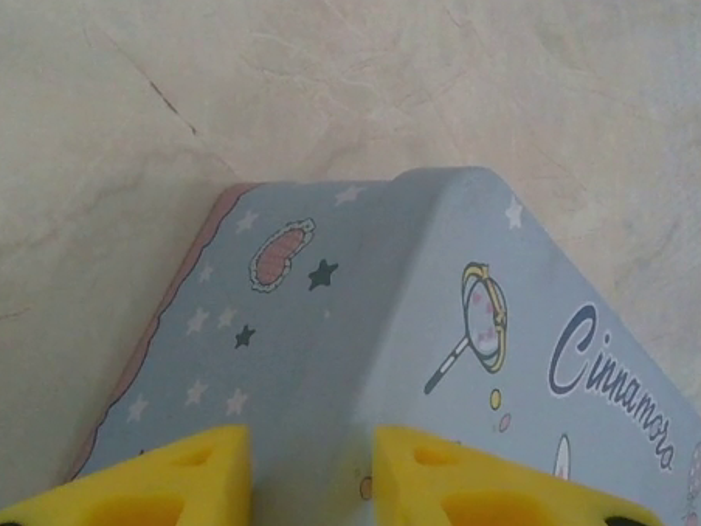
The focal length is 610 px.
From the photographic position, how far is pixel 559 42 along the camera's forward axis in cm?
27.4

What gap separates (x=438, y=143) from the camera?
220mm

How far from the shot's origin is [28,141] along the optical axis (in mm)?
124

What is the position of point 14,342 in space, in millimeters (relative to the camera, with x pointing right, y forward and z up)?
(-72, 127, -17)

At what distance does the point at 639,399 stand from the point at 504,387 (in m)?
0.067

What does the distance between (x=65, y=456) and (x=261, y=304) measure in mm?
61

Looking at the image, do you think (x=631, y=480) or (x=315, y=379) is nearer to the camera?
(x=315, y=379)

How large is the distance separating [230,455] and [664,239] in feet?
1.189

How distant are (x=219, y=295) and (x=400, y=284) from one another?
0.050 meters

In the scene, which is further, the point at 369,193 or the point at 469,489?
the point at 369,193

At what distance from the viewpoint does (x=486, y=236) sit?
11.2 cm

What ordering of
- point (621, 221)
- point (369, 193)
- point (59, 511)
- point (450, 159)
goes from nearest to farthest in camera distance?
1. point (59, 511)
2. point (369, 193)
3. point (450, 159)
4. point (621, 221)

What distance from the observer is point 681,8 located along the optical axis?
372 millimetres

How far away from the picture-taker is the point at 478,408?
0.114 metres

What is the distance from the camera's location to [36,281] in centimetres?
12.8

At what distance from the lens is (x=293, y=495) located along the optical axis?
0.304 ft

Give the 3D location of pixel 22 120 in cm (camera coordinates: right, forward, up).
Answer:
(-7.0, 12.3, 3.0)
